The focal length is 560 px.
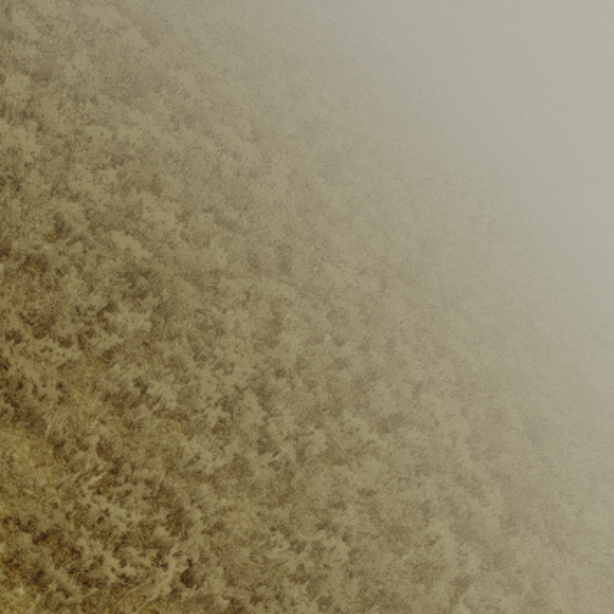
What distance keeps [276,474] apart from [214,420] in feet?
3.24

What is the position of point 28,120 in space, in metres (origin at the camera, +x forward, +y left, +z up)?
(7.92, 3.96, 2.61)

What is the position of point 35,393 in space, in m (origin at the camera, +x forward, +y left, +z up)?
(5.22, 2.69, -0.86)

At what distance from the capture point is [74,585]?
13.9ft

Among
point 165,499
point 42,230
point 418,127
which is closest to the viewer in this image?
point 165,499

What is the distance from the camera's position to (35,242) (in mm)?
6436

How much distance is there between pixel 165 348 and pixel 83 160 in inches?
142

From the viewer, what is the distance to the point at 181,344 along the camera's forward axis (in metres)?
7.38

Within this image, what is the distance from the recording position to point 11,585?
4079mm

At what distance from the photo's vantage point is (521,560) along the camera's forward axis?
9107 mm

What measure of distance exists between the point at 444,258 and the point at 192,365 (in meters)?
13.2

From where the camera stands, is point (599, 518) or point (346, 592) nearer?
point (346, 592)

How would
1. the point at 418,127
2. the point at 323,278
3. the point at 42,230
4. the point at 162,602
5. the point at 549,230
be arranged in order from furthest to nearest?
the point at 549,230 > the point at 418,127 > the point at 323,278 > the point at 42,230 > the point at 162,602

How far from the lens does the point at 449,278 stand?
16.4 m

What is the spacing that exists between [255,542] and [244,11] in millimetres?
20835

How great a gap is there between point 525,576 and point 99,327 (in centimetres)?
770

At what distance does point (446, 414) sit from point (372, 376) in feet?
6.59

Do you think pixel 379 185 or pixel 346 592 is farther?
pixel 379 185

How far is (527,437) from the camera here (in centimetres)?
1315

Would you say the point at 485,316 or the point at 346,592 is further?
the point at 485,316

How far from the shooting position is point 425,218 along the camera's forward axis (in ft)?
63.2

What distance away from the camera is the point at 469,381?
12.6 m
